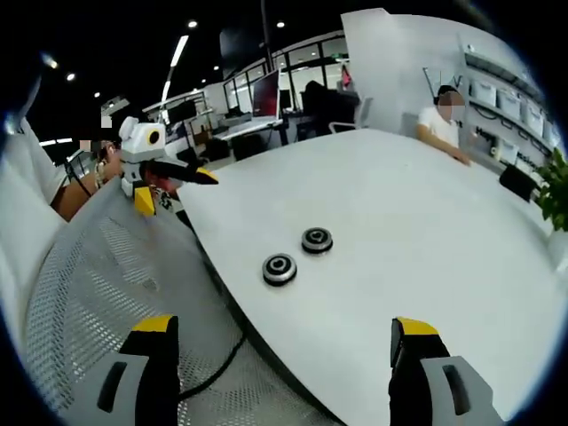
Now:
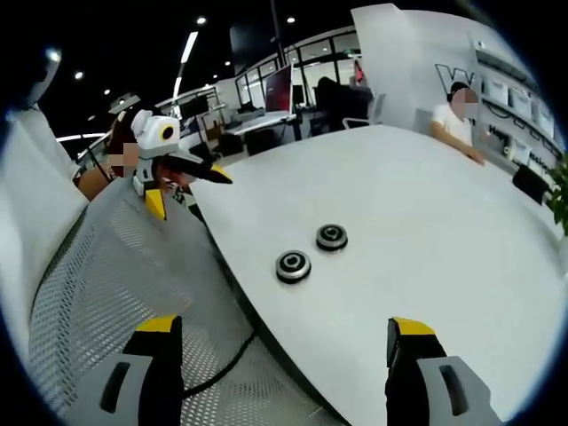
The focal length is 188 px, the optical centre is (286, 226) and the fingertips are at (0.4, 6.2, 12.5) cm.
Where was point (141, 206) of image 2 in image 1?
[130, 209]
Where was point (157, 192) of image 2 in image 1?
[147, 189]
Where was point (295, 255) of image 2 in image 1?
[281, 258]
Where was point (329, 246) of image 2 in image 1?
[314, 249]
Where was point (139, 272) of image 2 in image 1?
[129, 275]
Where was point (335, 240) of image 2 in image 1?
[321, 243]
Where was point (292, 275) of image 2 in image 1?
[278, 278]
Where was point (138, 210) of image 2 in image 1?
[127, 214]
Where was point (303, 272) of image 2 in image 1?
[290, 275]
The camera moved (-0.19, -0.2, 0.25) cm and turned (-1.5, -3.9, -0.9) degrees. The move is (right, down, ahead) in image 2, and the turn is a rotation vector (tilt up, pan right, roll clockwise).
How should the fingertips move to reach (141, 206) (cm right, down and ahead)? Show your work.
In image 1: (130, 209)
Lens distortion: too large to triangulate
Depth by eye ≈ 21.0 cm
Right of the camera ≈ -20.6 cm
Down from the camera ≈ -2.8 cm
From the fingertips = (right, down, depth) − fingertips = (-20.6, -2.8, 21.0) − (0.4, 6.2, 12.5) = (-21.0, -9.0, 8.5) cm
Would the fingertips close on that exact spot? no
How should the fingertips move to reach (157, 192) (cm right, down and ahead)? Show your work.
In image 1: (147, 189)
Lens distortion: too large to triangulate
Depth by eye ≈ 19.7 cm
Right of the camera ≈ -16.4 cm
Down from the camera ≈ -4.4 cm
From the fingertips = (right, down, depth) − fingertips = (-16.4, -4.4, 19.7) − (0.4, 6.2, 12.5) = (-16.8, -10.6, 7.2) cm
Would the fingertips close on that exact spot? no
